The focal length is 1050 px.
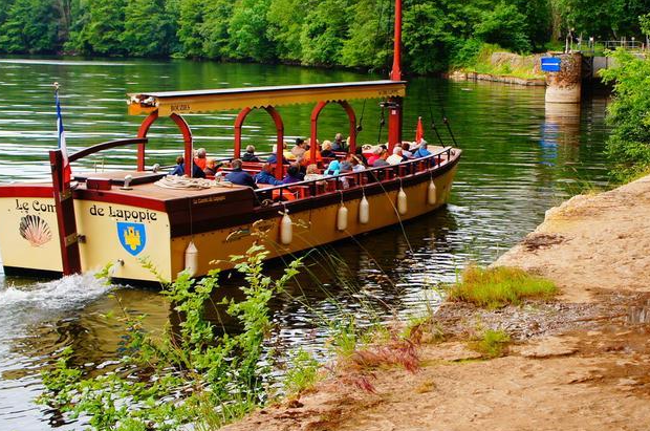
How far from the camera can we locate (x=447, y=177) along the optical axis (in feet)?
71.5

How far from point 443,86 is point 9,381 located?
51137 millimetres

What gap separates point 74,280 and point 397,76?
976 cm

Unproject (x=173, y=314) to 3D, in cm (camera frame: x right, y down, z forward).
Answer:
(-194, 127, 1398)

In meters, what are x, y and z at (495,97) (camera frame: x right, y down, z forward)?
(8.61, -5.98, 52.44)

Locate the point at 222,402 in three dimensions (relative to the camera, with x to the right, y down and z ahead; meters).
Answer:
(-0.70, 1.29, 7.48)

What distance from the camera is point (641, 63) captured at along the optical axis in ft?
94.7

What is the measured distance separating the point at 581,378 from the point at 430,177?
14.3 metres

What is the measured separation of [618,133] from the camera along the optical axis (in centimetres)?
2916

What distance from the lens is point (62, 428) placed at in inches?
381

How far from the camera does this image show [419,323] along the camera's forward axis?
26.9 ft

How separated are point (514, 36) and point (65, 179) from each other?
6250 cm

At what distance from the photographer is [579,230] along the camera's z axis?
1195 centimetres

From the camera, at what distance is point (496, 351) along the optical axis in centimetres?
729

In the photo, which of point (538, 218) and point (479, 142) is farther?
point (479, 142)

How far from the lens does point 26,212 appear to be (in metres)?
15.4

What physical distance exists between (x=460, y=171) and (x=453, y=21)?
4736cm

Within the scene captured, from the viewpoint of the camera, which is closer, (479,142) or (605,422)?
(605,422)

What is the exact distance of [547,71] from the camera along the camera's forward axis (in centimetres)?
5994

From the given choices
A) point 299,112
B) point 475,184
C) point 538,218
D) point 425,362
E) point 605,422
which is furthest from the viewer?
point 299,112

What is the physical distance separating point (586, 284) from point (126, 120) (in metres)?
31.4

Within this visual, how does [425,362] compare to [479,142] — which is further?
[479,142]

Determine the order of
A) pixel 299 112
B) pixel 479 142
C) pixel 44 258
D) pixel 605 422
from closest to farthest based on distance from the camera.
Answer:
1. pixel 605 422
2. pixel 44 258
3. pixel 479 142
4. pixel 299 112
